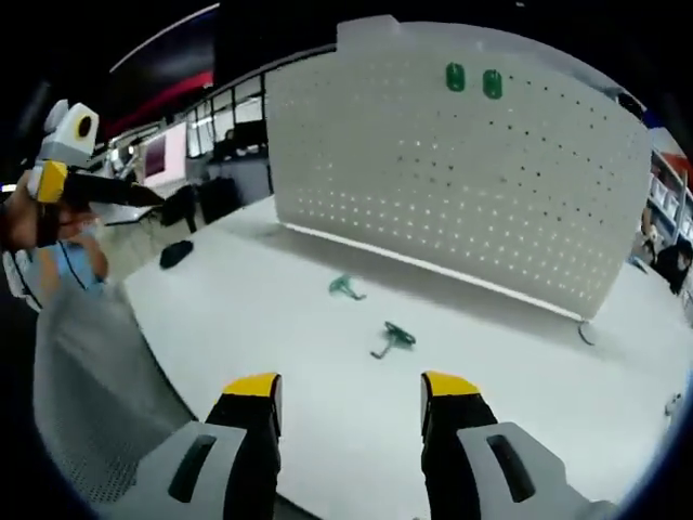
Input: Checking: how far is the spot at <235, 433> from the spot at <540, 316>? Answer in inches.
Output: approximately 16.2 inches
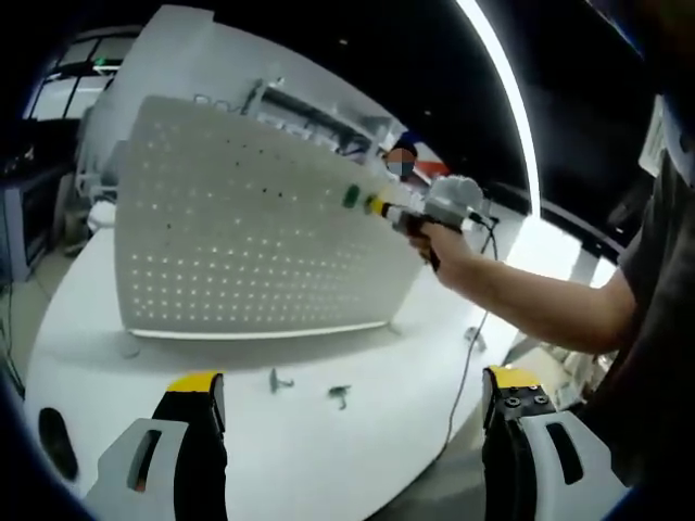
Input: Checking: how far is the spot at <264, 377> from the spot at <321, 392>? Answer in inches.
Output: approximately 4.1 inches
